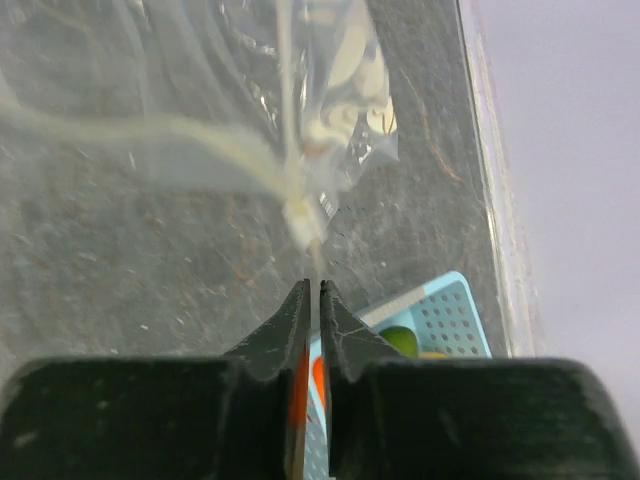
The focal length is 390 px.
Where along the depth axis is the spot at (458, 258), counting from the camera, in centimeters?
53.3 centimeters
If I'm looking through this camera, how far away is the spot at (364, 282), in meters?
0.431 meters
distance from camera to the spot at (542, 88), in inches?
22.7 inches
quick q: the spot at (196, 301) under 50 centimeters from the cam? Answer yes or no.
yes
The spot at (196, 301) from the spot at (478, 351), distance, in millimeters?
284 millimeters
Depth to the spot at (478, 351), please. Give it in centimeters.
40.1 centimeters
